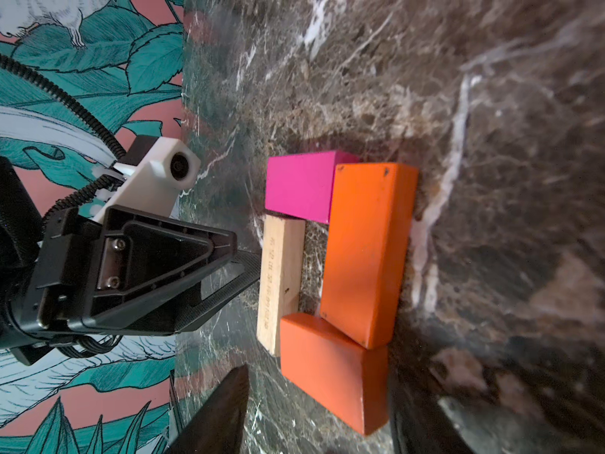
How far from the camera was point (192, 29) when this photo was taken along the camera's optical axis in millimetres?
390

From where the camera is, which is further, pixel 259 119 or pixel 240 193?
pixel 240 193

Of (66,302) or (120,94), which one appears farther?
(120,94)

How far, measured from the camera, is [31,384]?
0.44 metres

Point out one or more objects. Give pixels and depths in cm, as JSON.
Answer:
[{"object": "orange-red block", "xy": [333, 373], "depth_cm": 10.2}, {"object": "orange block", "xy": [368, 252], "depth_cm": 8.8}]

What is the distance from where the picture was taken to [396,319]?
0.10 metres

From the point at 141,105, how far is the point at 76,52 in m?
0.10

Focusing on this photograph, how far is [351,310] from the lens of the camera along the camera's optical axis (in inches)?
3.72

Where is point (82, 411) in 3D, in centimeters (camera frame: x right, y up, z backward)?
(-40.9, -32.0, -48.7)

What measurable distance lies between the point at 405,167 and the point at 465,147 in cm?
1.8

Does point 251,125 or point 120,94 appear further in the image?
point 120,94

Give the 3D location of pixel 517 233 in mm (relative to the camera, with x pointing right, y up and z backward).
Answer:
(57, -2, -65)

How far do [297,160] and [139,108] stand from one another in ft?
1.57

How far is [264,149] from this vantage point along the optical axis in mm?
190

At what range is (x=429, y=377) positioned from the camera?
84 mm

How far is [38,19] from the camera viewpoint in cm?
39.7

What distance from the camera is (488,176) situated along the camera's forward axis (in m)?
0.07

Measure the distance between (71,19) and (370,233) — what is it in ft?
1.91
